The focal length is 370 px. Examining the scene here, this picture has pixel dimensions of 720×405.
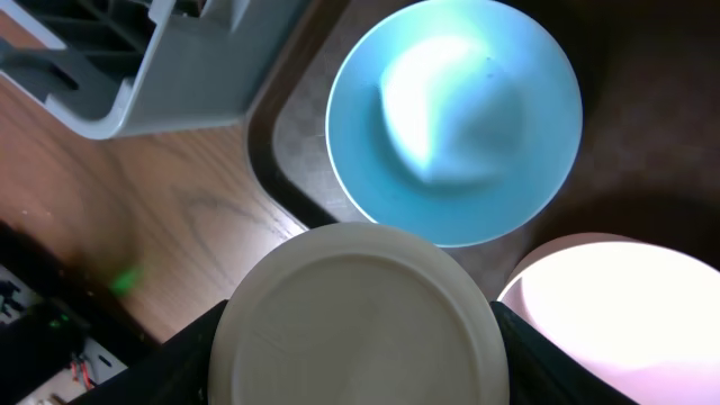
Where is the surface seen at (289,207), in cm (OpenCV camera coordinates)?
(-4.7, 0.5, 25.6)

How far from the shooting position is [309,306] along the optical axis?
0.071 meters

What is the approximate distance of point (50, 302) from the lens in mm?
341

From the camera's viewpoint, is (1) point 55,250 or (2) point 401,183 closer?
(2) point 401,183

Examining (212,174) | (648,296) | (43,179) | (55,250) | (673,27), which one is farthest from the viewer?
(55,250)

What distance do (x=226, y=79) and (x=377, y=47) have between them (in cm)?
8.6

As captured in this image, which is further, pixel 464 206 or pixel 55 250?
pixel 55 250

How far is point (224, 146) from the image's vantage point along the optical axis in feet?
0.883

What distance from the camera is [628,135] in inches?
7.75

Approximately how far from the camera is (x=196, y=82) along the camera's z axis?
0.605ft

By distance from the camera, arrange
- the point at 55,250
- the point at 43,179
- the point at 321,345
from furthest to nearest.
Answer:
1. the point at 55,250
2. the point at 43,179
3. the point at 321,345

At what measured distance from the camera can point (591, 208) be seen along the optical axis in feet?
0.700

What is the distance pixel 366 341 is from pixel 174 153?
26.3 centimetres

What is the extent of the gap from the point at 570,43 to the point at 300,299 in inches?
7.88

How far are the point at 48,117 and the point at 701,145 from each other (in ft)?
1.494

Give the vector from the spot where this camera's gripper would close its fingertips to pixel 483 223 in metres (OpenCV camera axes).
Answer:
(0.069, -0.023, 0.103)

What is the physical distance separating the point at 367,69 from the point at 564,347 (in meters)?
0.217

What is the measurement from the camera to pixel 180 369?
7.1 cm

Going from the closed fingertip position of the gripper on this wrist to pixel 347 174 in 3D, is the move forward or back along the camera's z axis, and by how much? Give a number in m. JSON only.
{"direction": "forward", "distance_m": 0.107}

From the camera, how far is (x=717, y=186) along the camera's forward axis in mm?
193

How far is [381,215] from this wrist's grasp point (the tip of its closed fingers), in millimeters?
116

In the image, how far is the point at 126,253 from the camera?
1.079 feet

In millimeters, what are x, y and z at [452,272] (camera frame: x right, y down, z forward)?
(19, 14, 72)

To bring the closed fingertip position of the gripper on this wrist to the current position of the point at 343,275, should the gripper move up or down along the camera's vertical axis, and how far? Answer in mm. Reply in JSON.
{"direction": "up", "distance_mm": 20}

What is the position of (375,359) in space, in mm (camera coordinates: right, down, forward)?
(4, 30, 70)

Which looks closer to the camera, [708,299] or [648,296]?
[708,299]

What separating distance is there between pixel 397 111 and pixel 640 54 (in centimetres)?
12.7
